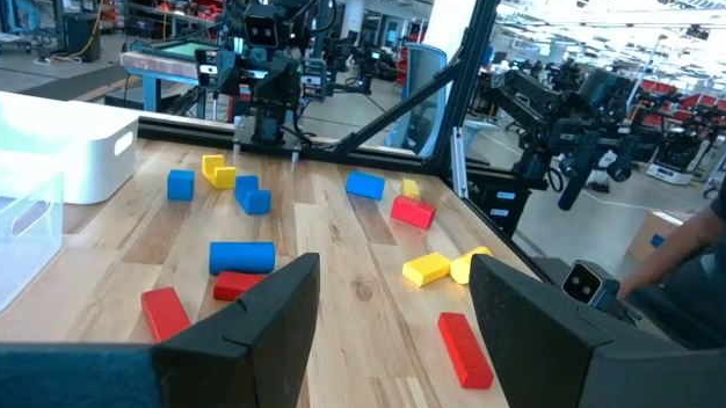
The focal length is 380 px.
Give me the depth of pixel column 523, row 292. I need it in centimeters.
8.1 centimeters

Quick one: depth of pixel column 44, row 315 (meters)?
0.286 meters

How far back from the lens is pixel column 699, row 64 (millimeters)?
3383 millimeters

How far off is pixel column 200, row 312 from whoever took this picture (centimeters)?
32.2 centimeters

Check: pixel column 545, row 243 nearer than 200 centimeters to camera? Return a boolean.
false

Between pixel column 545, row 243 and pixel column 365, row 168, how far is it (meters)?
2.369 meters

